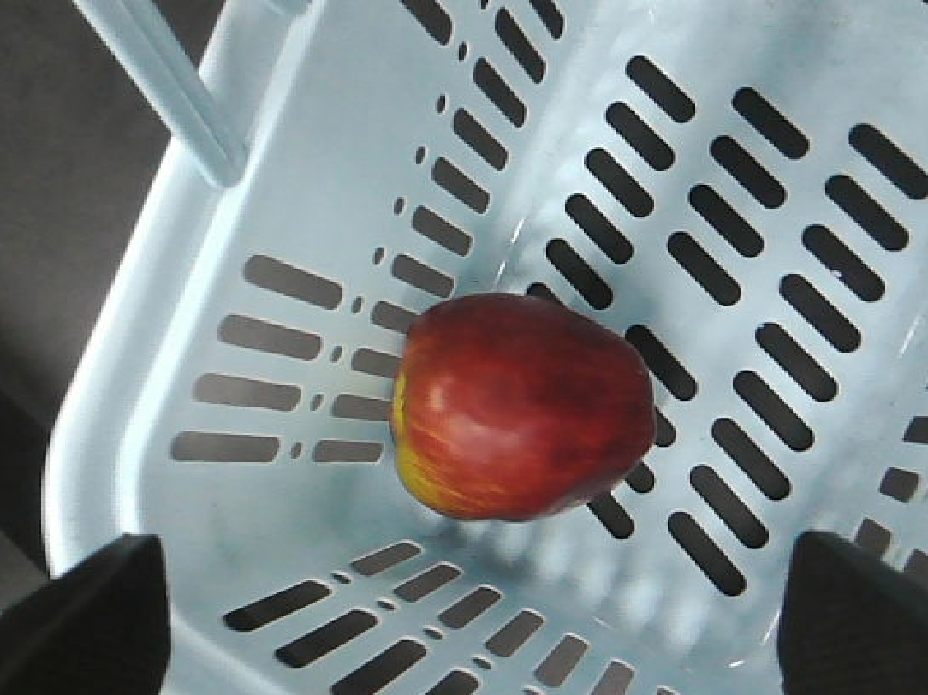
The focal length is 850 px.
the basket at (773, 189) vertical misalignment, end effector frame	up: 0.03 m
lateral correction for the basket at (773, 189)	right
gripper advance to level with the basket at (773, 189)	0.21 m
